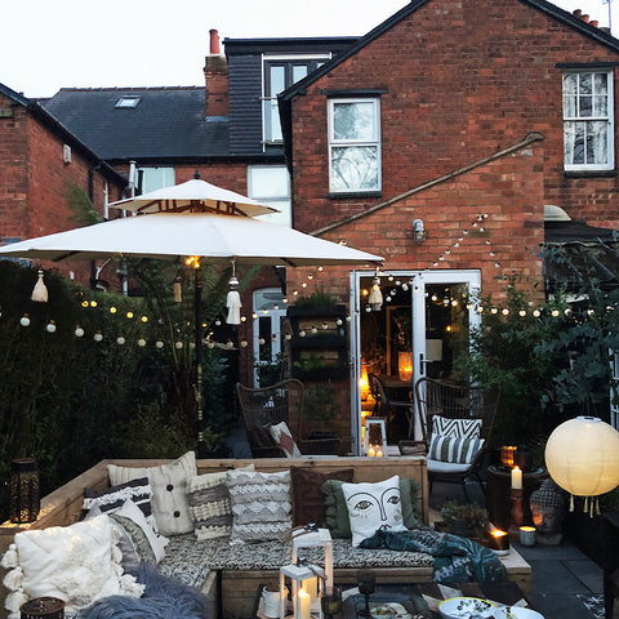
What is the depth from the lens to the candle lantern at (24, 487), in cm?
326.8
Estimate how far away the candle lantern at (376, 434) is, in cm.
567.2
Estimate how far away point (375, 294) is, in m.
5.363
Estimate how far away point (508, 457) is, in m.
5.574
